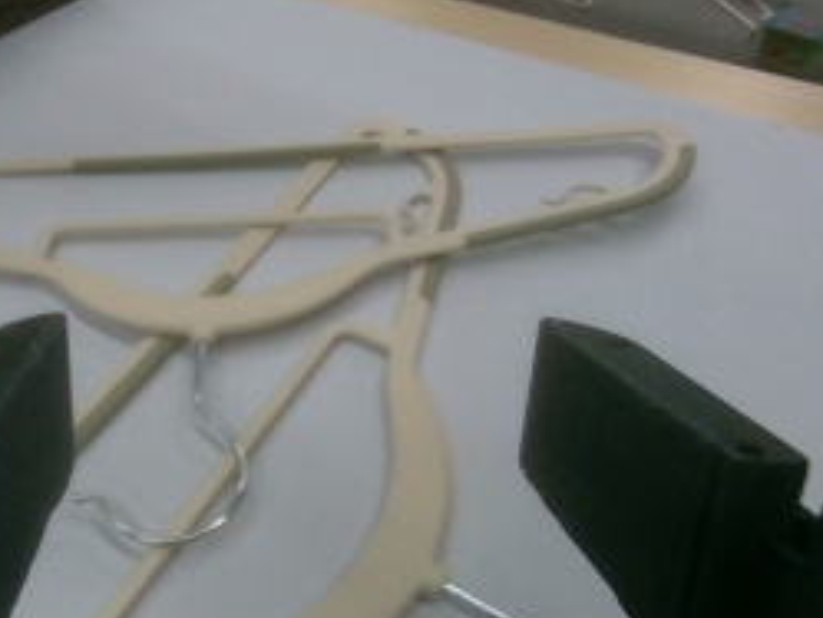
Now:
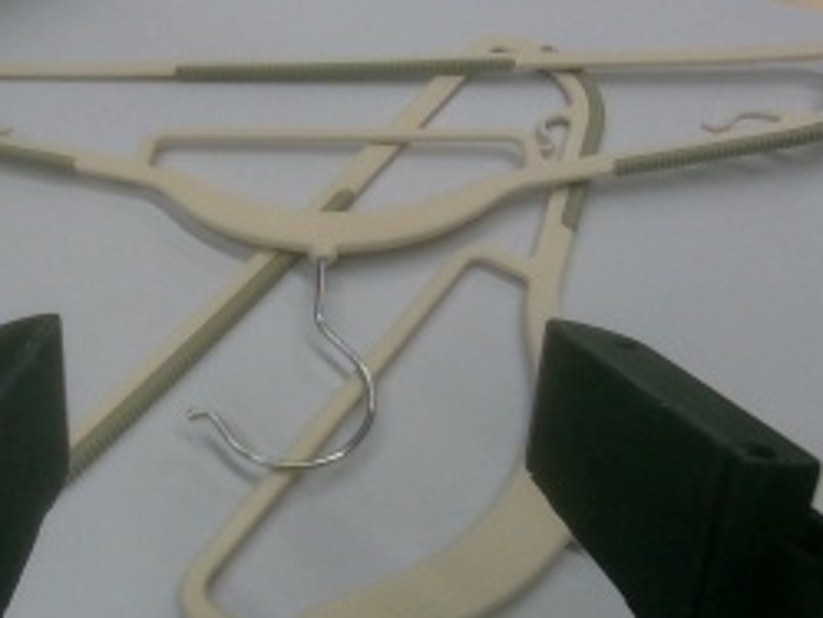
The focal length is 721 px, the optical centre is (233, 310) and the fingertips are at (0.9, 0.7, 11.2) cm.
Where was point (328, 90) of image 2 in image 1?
[214, 178]
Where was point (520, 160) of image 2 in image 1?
[385, 237]
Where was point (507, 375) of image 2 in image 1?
[369, 443]
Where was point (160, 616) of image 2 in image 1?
out of view
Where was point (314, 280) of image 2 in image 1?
[195, 361]
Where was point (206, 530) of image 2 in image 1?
[90, 609]
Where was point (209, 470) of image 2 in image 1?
[95, 550]
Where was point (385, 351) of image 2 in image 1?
[259, 426]
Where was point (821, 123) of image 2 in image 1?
[641, 193]
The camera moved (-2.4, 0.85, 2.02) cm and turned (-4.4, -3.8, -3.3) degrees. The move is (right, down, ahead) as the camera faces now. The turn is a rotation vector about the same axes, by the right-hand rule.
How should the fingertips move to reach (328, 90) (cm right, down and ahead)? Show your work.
Same point in image 1: (214, 178)
Lens distortion: small
With the camera's turn undone = (214, 178) rotated by (4.4, 3.8, 3.3) degrees = (271, 120)
Shift in x = 271 - 328 = -57 px
Pixels from centre = 271 - 233 = 38 px
Depth = (focal length * move right - pixels from centre * move ahead) / shift = (721 * (-2.4) - 38 * 2.02) / (-57) = (-1730.4 - 76.76) / (-57) = -1807.16 / (-57) = 31.7 cm
Right of the camera = (x - centre x) * depth / focal length = (328 - 233) * 31.7 / 721 = 4.2 cm
Down from the camera = (y - centre y) * depth / focal length = (90 - 310) * 31.7 / 721 = -9.7 cm
From the fingertips = (right, down, depth) - fingertips = (4.2, -9.7, 31.7) - (0.9, 0.7, 11.2) = (3.3, -10.4, 20.5) cm
Is that point where the fingertips would close? no
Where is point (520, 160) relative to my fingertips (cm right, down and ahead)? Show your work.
Same point in image 1: (385, 237)
Lens distortion: small
With the camera's turn undone = (385, 237) rotated by (4.4, 3.8, 3.3) degrees = (443, 189)
Shift in x = 443 - 520 = -77 px
Pixels from centre = 443 - 233 = 210 px
Depth = (focal length * move right - pixels from centre * move ahead) / shift = (721 * (-2.4) - 210 * 2.02) / (-77) = (-1730.4 - 424.2) / (-77) = -2154.6 / (-77) = 28.0 cm
Right of the camera = (x - centre x) * depth / focal length = (520 - 233) * 28.0 / 721 = 11.1 cm
Down from the camera = (y - centre y) * depth / focal length = (160 - 310) * 28.0 / 721 = -5.8 cm
From the fingertips = (right, down, depth) - fingertips = (11.1, -5.8, 28.0) - (0.9, 0.7, 11.2) = (10.2, -6.5, 16.8) cm
Is that point where the fingertips would close? no
